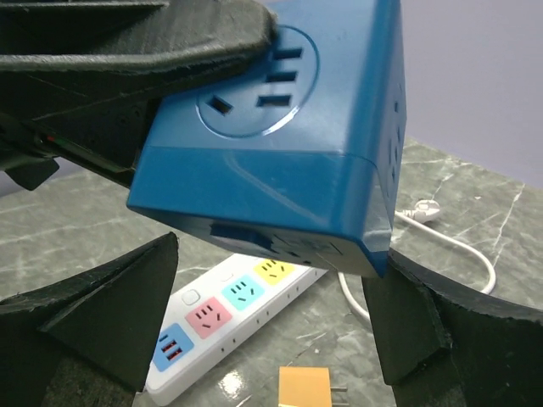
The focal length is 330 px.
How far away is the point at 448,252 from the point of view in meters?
0.416

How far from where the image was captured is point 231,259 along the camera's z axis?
1.222ft

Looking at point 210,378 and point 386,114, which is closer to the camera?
point 386,114

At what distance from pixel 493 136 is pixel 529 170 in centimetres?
7.4

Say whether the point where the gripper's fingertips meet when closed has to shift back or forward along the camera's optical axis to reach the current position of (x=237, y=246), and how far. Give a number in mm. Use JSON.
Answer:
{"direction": "back", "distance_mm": 54}

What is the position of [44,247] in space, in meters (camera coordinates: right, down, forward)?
(-0.311, 0.061, 0.441)

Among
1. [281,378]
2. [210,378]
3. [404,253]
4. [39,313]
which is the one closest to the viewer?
[39,313]

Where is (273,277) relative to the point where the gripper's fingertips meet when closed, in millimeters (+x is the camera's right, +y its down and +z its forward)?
(1, 61, 199)

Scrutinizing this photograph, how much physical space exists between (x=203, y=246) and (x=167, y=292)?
0.988 ft

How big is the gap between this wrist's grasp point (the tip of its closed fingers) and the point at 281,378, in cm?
17.8

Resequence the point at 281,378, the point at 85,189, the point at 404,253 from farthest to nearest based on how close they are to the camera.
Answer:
1. the point at 85,189
2. the point at 404,253
3. the point at 281,378

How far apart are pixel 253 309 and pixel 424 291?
256mm

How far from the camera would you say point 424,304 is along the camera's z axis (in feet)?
0.263

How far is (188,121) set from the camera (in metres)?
0.082

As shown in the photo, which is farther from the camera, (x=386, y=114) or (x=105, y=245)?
(x=105, y=245)

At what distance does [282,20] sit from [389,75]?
30 millimetres

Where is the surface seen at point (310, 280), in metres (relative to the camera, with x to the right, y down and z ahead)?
(0.036, 0.085, 0.364)

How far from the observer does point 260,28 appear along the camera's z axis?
0.074m

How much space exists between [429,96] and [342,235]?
628mm

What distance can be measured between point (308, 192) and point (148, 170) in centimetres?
4.2

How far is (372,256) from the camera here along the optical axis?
3.04 inches

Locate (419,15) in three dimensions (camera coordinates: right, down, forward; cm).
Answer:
(23.8, -31.2, 55.5)

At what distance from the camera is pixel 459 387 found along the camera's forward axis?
0.221 ft

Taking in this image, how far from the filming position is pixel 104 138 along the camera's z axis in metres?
0.124

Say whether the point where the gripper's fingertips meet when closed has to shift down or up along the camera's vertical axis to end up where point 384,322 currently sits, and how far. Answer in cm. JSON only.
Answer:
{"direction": "down", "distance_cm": 2.2}

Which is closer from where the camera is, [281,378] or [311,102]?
[311,102]

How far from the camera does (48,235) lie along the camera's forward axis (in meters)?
0.459
